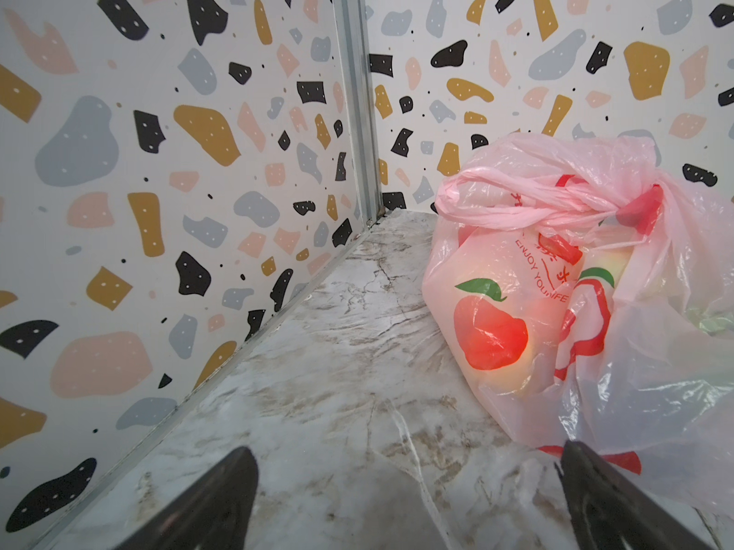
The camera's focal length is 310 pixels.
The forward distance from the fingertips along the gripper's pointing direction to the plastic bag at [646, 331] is 3.0 inches.
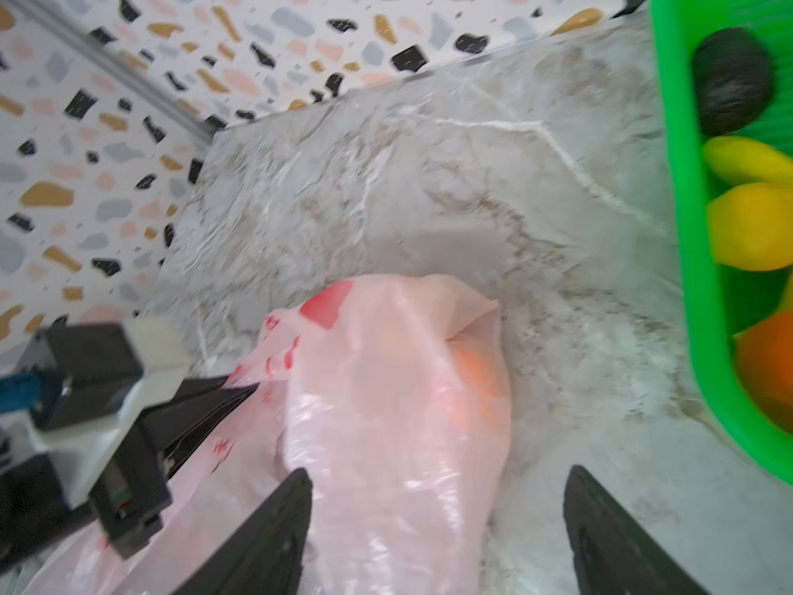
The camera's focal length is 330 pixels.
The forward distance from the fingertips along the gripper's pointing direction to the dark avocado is 8.8 inches.
